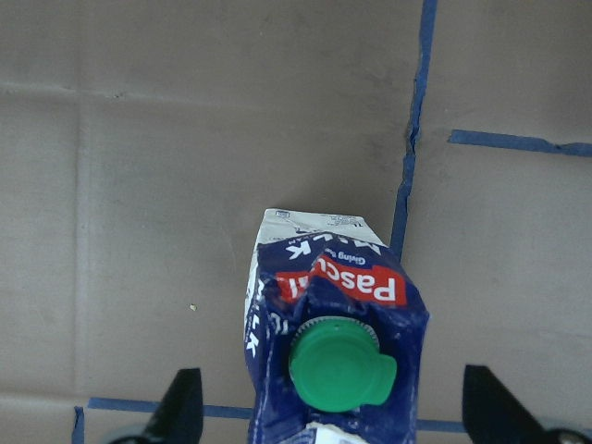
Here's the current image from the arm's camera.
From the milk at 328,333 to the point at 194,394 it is 5 cm.
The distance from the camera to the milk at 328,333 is 14 cm.
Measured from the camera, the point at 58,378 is 34 cm away.
